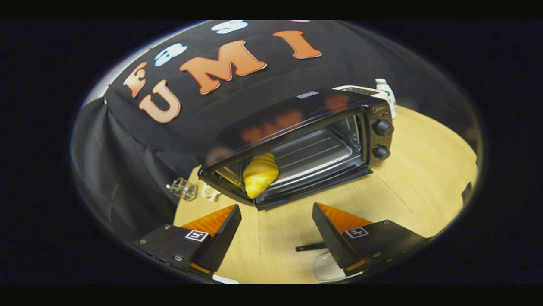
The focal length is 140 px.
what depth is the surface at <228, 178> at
29 centimeters.
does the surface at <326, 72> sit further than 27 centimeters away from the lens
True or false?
True.
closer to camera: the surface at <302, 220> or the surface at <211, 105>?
The surface at <302, 220>.
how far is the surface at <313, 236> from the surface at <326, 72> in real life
78 centimeters.
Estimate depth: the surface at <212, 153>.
29 centimeters.
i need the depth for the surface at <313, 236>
22 centimeters.
